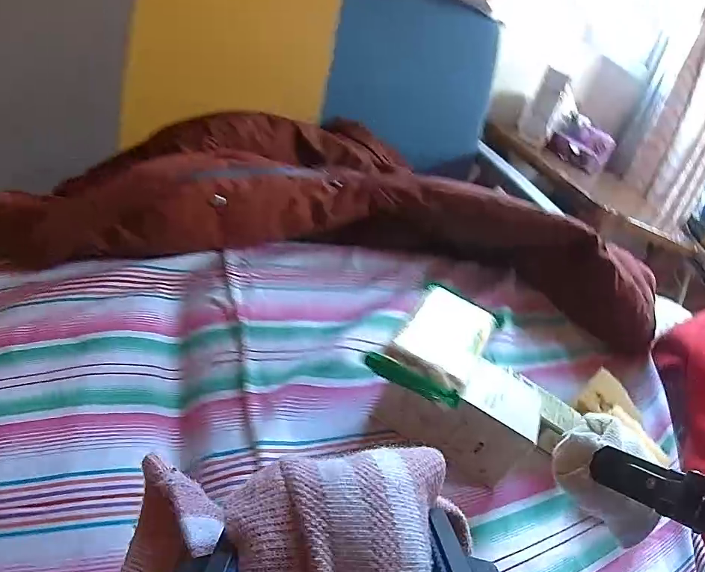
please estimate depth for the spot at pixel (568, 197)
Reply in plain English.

The spot at pixel (568, 197) sits 38.6 inches from the camera.

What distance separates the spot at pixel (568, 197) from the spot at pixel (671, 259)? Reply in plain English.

The direct distance between the spot at pixel (568, 197) and the spot at pixel (671, 259) works out to 19.4 inches.

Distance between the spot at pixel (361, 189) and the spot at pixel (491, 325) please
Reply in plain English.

As the crow flies, the spot at pixel (361, 189) to the spot at pixel (491, 325) is 7.9 inches.

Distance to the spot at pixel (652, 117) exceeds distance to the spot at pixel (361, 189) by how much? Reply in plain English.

Along the depth axis, the spot at pixel (652, 117) lies beyond the spot at pixel (361, 189) by 34.2 inches.

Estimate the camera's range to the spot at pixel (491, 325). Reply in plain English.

From where the picture was taken, the spot at pixel (491, 325) is about 11.5 inches away.

